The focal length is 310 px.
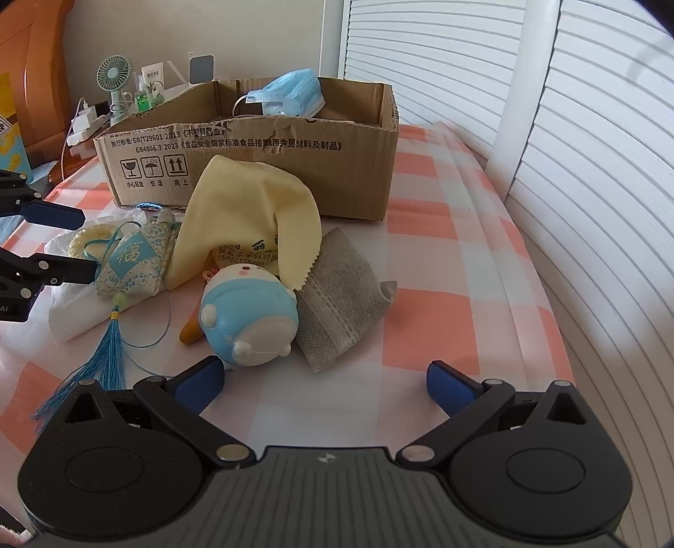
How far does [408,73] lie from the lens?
52.4 centimetres

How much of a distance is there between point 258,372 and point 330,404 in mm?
39

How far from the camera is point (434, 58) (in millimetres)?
433

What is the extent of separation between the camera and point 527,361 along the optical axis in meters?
0.155

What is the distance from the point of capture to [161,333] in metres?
0.162

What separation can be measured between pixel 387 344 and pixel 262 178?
0.390 ft

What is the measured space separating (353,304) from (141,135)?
8.11 inches

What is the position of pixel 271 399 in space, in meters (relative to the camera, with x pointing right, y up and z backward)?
(-0.026, -0.052, -0.141)

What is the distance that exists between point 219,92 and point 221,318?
405mm

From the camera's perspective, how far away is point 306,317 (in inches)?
6.27

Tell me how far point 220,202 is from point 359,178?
0.315 ft

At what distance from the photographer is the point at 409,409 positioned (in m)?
0.138

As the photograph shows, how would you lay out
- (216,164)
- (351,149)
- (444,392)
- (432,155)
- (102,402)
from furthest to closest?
(432,155) → (351,149) → (216,164) → (444,392) → (102,402)

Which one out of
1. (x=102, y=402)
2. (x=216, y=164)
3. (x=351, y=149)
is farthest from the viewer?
(x=351, y=149)

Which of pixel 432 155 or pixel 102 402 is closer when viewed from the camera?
pixel 102 402

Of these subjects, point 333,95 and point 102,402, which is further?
point 333,95

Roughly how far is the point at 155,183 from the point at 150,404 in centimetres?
21.7

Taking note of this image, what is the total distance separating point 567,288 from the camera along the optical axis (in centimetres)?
27.2

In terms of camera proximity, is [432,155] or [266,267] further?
[432,155]

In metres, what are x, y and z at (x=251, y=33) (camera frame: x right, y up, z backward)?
(-0.236, 0.792, -0.708)

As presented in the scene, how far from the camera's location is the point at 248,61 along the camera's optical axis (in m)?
0.779

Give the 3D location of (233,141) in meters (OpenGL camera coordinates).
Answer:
(-0.066, 0.103, -0.195)

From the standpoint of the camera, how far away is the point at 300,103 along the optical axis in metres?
0.313
